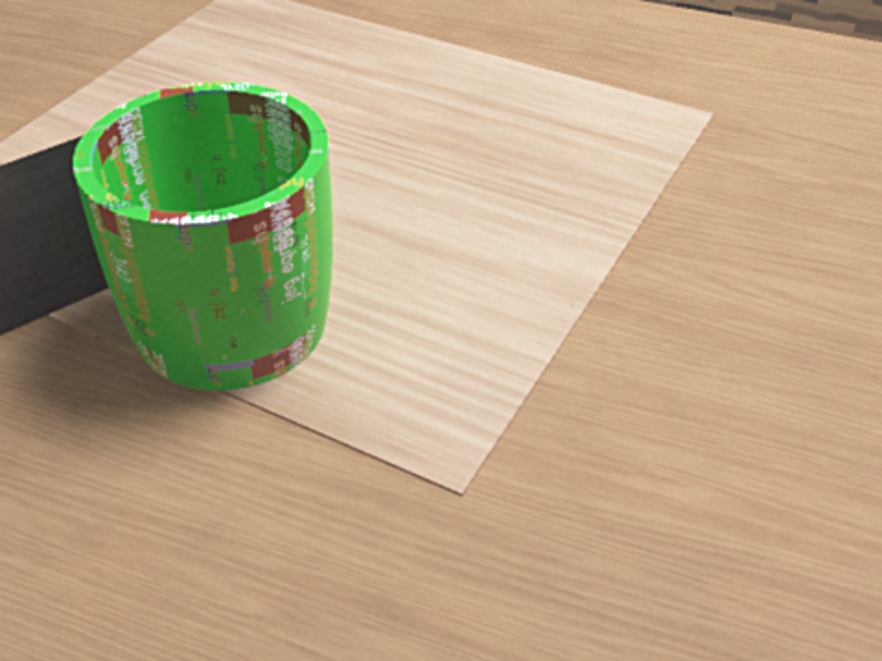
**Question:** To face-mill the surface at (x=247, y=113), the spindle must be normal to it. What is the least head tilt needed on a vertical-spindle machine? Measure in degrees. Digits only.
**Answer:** 90

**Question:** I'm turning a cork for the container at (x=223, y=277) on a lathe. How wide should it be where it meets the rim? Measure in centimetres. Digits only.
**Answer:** 6.6

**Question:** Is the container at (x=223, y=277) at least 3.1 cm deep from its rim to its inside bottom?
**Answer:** yes

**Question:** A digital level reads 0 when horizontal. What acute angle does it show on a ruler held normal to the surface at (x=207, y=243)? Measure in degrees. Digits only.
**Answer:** 0

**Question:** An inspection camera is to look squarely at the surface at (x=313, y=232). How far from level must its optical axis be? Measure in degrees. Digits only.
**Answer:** 1

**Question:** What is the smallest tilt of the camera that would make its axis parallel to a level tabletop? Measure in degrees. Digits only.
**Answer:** 43

